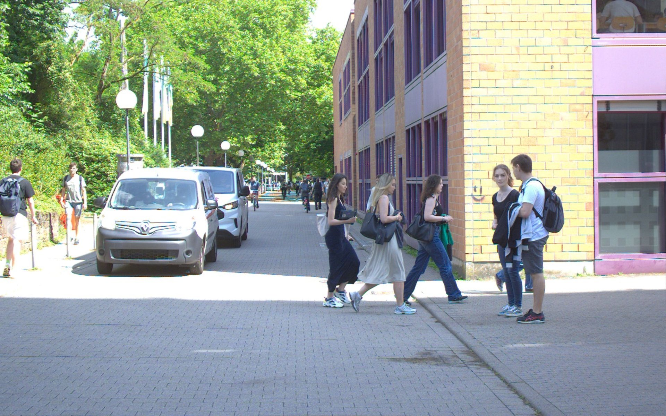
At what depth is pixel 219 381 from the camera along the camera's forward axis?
913 cm

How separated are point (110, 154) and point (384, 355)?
40.6 metres

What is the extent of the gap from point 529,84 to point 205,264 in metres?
6.02

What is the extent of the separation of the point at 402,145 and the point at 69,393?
2407 cm

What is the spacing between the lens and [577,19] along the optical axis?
18.2m

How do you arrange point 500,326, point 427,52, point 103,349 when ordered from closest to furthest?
point 103,349, point 500,326, point 427,52

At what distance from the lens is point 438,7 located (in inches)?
936

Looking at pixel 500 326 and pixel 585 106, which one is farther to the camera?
pixel 585 106

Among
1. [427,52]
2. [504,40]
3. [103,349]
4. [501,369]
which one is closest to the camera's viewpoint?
[501,369]

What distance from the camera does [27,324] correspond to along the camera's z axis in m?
12.7

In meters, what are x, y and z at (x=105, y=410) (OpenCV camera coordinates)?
(-1.51, 1.38, 7.97)

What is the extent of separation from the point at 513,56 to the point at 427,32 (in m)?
9.92

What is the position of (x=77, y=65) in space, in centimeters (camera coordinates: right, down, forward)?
(-1035, -561, 4861)

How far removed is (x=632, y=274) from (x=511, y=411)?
35.1 ft

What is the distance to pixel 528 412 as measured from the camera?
26.7ft

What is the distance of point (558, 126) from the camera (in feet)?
59.6

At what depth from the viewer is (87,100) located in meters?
50.0

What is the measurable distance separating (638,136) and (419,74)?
5.39 m

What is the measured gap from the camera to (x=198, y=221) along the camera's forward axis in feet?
63.9

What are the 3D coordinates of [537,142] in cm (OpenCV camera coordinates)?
(316, -93, 1816)

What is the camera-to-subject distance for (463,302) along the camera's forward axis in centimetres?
1503

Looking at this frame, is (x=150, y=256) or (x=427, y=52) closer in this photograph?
(x=150, y=256)

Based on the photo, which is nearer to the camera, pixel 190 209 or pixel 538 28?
pixel 538 28
